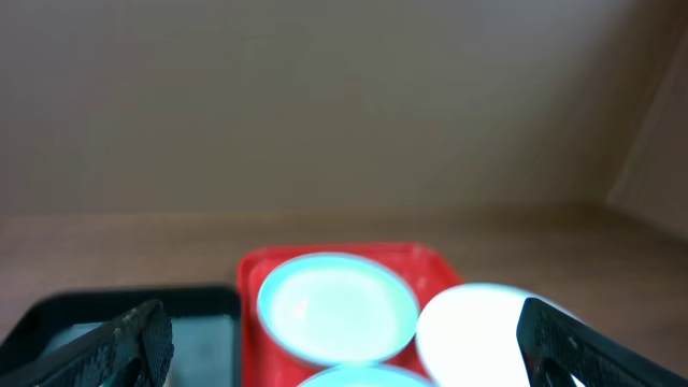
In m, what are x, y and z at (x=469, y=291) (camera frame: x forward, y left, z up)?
(0.430, -0.154, -0.120)

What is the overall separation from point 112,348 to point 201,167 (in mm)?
553

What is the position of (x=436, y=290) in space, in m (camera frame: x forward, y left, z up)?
(0.481, -0.127, -0.133)

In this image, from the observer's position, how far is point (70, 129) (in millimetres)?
507

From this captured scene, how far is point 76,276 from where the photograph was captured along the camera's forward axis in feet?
1.371

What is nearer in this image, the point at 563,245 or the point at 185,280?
the point at 185,280

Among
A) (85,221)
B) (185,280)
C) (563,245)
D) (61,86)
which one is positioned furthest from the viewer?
(563,245)

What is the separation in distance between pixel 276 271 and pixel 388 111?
0.366 m

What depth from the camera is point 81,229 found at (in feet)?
1.676

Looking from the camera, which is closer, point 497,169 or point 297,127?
point 297,127

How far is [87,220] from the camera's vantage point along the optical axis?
0.535 m

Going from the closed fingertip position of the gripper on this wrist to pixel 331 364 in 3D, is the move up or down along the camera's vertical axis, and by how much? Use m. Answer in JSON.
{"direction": "down", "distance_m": 0.132}

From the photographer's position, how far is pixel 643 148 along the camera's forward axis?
85.2 cm

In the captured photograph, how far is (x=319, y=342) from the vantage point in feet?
1.209

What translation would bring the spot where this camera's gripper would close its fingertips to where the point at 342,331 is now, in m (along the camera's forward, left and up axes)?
(0.292, 0.002, -0.119)

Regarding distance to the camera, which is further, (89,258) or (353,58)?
(353,58)

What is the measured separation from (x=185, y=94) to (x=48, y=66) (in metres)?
0.171

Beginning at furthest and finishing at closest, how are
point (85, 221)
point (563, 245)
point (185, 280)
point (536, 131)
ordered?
1. point (536, 131)
2. point (563, 245)
3. point (85, 221)
4. point (185, 280)

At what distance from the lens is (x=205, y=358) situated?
0.332 metres

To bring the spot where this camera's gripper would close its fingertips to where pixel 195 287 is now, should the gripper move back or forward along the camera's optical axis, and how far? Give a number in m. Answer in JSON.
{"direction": "forward", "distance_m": 0.272}

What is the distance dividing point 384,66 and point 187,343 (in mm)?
510

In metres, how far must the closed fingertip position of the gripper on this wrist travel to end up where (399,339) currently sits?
0.320

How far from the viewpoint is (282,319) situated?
39.2 centimetres

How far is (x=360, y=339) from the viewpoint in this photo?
0.381 metres

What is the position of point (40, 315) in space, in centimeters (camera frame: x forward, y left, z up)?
(31.8, 28.1, -11.2)

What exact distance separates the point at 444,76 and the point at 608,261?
453 mm

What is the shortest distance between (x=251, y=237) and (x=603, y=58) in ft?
2.677
